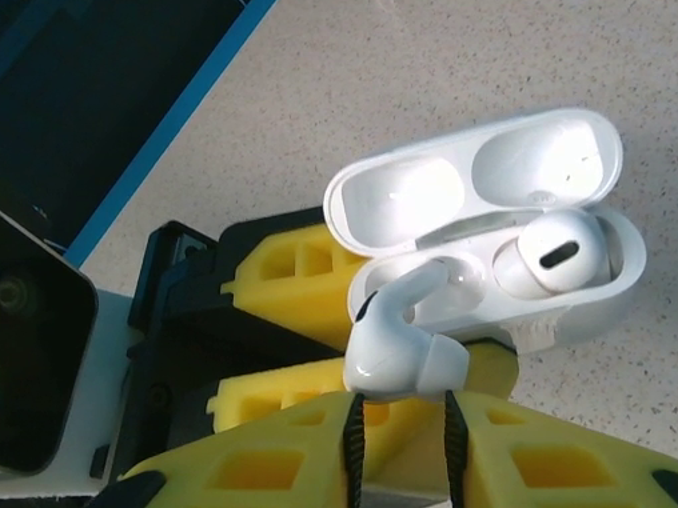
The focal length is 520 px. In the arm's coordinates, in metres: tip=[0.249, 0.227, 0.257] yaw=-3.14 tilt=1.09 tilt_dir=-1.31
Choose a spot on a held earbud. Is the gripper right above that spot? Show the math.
Held earbud: pixel (401, 352)
Going straight down, the gripper lands at: (430, 429)
Gap right in the image: about 0.002 m
Gap up in the image: about 0.010 m
Image right, in the arm's axes = (cos(yaw), sin(yaw)) = (cos(-3.14), sin(-3.14)) = (-1.000, -0.002)
Image up, in the arm's axes = (-sin(yaw), cos(yaw)) = (0.002, -1.000)
Move = gap right * image right + gap up * image up = 0.002 * (-1.000, -0.002) + 0.010 * (0.002, -1.000) = (-0.002, -0.010) m
New position = tip + move = (0.249, 0.227) + (-0.002, -0.010) = (0.247, 0.217) m
Distance to move = sqrt((-0.002)^2 + (-0.010)^2) = 0.010 m
Lined up (within 0.02 m)? 0.010 < 0.02, so yes
